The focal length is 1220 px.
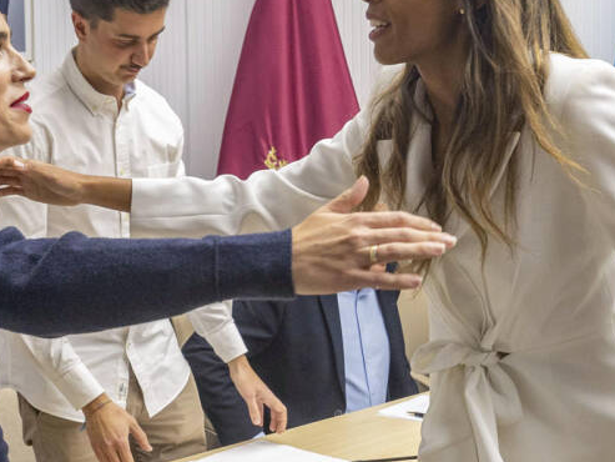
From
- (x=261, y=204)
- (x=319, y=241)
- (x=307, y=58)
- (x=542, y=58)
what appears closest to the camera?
(x=319, y=241)

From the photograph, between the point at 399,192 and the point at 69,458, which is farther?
the point at 69,458

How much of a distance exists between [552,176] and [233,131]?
297 centimetres

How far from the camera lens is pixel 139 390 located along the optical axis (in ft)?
8.88

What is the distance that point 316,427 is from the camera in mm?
2519

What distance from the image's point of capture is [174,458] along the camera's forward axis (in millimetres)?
2811

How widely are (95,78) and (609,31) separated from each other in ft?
9.11

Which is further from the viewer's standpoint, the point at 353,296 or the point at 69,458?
the point at 353,296

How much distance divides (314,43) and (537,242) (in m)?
3.02

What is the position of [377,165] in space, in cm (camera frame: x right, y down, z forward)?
(9, -9, 167)

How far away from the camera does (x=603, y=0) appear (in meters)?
4.86

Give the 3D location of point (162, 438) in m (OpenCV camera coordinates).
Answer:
(-0.34, 0.48, 2.79)

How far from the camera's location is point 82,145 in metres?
2.71

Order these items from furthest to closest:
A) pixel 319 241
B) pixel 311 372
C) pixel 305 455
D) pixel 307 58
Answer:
pixel 307 58 > pixel 311 372 > pixel 305 455 > pixel 319 241

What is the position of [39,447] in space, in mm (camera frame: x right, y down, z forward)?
(-578, 466, 2577)

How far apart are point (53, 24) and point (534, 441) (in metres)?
2.94

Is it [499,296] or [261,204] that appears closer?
[499,296]

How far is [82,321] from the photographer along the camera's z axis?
109 cm

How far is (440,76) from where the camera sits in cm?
157

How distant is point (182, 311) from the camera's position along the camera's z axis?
1.11 m

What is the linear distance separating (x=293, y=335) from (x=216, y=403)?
0.95ft

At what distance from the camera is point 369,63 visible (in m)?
4.72

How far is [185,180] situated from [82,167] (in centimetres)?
87
